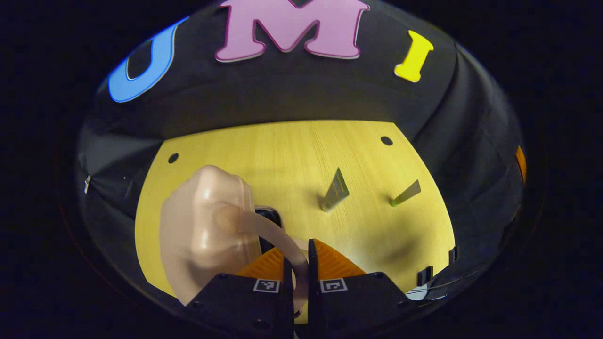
1. Along the viewing direction, how far away is the surface at (x=428, y=179), in centimetres?
44.6 cm
2. distance from camera to the surface at (x=274, y=83), in centimetres?
35.1 cm
3. From the surface at (x=290, y=80), how far is the surface at (x=220, y=208), in centimetres?
40.4 cm
4. From this vantage point, how far off is the surface at (x=220, y=208), in centimetres?
12.0 cm
5. What depth does the camera see the surface at (x=238, y=238) at, in centimetres?
11.8 cm
6. Find the depth of the surface at (x=396, y=192). (in centimetres)
39.3 cm
7. How far is the surface at (x=290, y=80) from where the picture was taken, in centimetres?
34.8 cm
8. Could you tell me how far apart the surface at (x=274, y=83) and the surface at (x=238, y=238) really are, in centimetres?
42.4 cm
